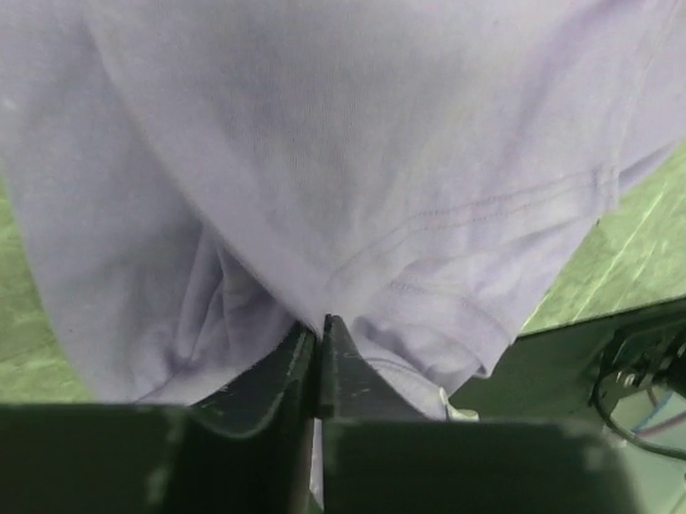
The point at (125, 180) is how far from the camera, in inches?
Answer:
about 5.7 in
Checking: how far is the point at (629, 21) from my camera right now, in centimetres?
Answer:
about 18.2 cm
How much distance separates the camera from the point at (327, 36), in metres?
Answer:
about 0.136 m
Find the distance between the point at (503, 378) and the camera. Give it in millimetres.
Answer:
about 295 mm
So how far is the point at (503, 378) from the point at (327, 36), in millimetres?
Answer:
about 232 mm
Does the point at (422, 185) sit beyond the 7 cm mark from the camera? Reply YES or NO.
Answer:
YES
